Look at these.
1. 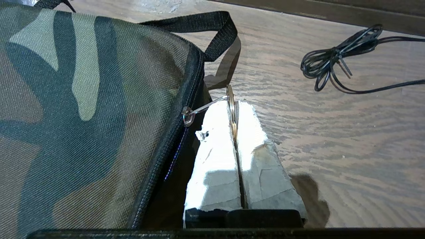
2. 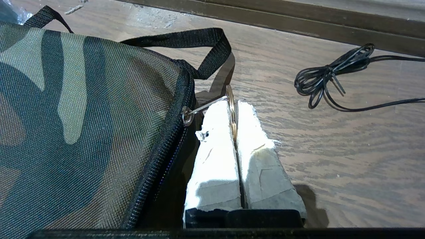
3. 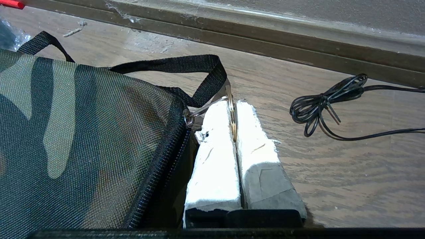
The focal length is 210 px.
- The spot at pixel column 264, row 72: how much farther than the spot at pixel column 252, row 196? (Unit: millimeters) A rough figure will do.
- About 259 millimetres.
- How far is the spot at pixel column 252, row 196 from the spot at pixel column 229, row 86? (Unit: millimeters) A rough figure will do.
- About 263 millimetres.
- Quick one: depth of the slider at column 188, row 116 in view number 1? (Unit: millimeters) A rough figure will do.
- About 140 millimetres.
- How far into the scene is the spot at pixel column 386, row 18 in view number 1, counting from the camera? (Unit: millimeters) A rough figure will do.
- About 275 millimetres.
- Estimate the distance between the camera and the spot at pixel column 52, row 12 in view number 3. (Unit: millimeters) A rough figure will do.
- About 436 millimetres.
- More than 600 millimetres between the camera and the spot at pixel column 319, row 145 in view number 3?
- No.
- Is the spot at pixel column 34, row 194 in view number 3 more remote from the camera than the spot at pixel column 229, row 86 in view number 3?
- No.
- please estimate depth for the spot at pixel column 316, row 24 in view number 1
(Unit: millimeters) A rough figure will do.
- About 313 millimetres.
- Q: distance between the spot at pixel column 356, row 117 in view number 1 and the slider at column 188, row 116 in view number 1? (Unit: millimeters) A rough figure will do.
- About 253 millimetres.
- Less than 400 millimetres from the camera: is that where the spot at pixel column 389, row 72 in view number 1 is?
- Yes.
